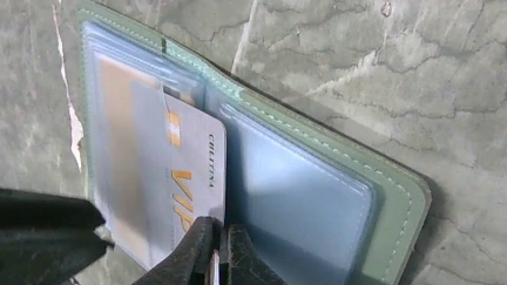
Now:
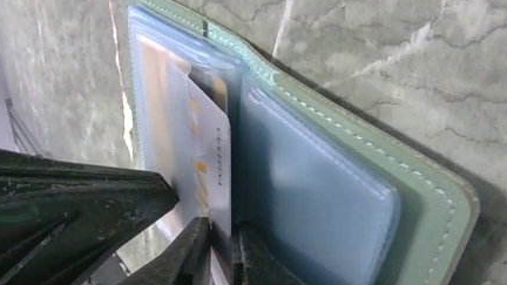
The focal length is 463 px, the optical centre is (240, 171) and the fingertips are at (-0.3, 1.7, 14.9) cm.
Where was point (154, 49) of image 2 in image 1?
[116, 66]
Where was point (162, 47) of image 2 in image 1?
[124, 64]
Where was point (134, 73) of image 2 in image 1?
[87, 86]
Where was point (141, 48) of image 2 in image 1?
[100, 64]
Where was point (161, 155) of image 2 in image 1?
[122, 165]
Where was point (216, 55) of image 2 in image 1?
[178, 72]
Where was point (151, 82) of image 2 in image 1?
[113, 97]
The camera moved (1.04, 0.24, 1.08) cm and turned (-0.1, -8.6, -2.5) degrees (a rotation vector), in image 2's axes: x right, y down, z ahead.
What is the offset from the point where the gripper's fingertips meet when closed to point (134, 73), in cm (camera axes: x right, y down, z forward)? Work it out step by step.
In image 1: (87, 86)
Lens distortion: small
Without the rotation = (87, 86) rotated by (0.1, 8.6, 2.5) degrees = (165, 83)
Disparity in x = 165 - 134 = 31 px
Pixels from centre = 165 - 240 = -75 px
Depth = (focal length * move right - pixels from centre * move ahead) / disparity = (463 * 1.04 - (-75) * 1.08) / 31 = (481.52 - (-81)) / 31 = 562.52 / 31 = 18.1 cm
Right of the camera = (x - centre x) * depth / focal length = (134 - 240) * 18.1 / 463 = -4.1 cm
Down from the camera = (y - centre y) * depth / focal length = (73 - 171) * 18.1 / 463 = -3.8 cm
Offset = (right, down, depth) - fingertips = (-4.1, -3.8, 18.1) - (-0.3, 1.7, 14.9) = (-3.8, -5.5, 3.2) cm
Between the fingers? no
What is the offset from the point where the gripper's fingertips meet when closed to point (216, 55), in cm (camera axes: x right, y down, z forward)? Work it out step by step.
In image 1: (178, 72)
Lens distortion: small
Without the rotation = (178, 72) rotated by (0.1, 8.6, 2.5) degrees = (252, 71)
Disparity in x = 252 - 216 = 36 px
Pixels from centre = 252 - 240 = 12 px
Depth = (focal length * move right - pixels from centre * move ahead) / disparity = (463 * 1.04 - 12 * 1.08) / 36 = (481.52 - 12.96) / 36 = 468.56 / 36 = 13.0 cm
Right of the camera = (x - centre x) * depth / focal length = (216 - 240) * 13.0 / 463 = -0.7 cm
Down from the camera = (y - centre y) * depth / focal length = (55 - 171) * 13.0 / 463 = -3.3 cm
Offset = (right, down, depth) - fingertips = (-0.7, -3.3, 13.0) - (-0.3, 1.7, 14.9) = (-0.4, -5.0, -1.9) cm
Between the fingers? no
